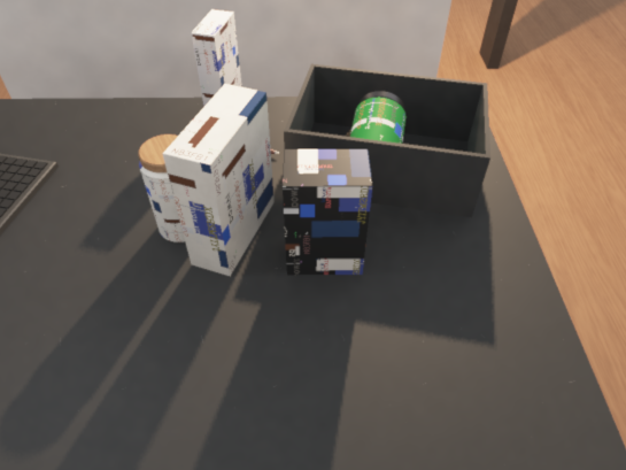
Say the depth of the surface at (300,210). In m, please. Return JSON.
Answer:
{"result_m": 0.646}
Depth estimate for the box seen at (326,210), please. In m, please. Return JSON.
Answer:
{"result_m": 0.647}
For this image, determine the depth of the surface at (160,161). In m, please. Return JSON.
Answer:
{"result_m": 0.675}
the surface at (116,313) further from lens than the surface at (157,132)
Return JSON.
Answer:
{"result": false}
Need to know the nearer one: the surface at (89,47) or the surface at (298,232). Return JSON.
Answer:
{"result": "surface at (298,232)"}
